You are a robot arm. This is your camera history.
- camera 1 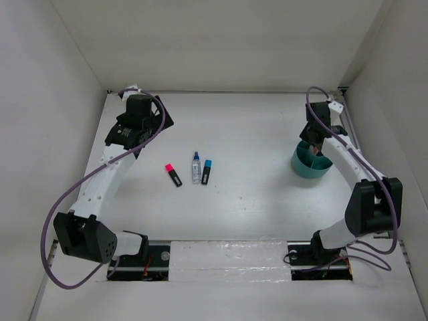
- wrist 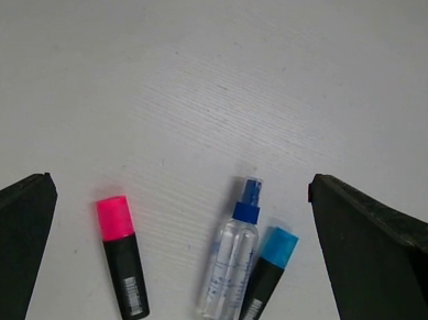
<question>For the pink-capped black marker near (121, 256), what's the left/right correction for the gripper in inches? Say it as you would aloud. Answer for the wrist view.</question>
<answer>left: two inches</answer>
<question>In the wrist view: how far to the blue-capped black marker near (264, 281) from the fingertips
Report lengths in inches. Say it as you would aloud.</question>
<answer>eleven inches</answer>
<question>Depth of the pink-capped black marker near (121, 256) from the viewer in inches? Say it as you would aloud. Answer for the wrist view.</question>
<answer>fourteen inches</answer>
